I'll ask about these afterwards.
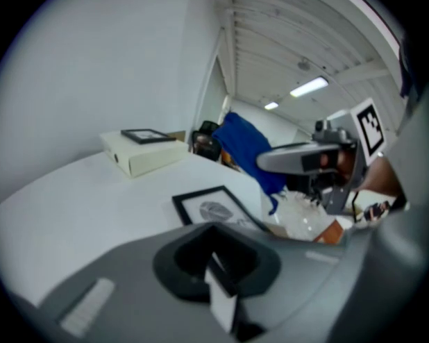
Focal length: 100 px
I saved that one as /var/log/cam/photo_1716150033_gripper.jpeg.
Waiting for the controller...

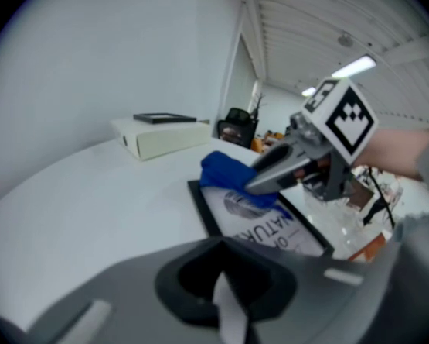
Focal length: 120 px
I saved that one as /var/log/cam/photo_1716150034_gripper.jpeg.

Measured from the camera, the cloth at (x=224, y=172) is 0.172 m away.
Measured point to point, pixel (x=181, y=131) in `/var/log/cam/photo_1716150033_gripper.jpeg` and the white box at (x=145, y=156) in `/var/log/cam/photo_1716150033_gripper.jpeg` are 0.999 m apart.
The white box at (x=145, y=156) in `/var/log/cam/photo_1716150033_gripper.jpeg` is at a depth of 0.248 m.
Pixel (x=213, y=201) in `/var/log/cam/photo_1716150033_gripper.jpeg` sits 0.242 m from the camera.
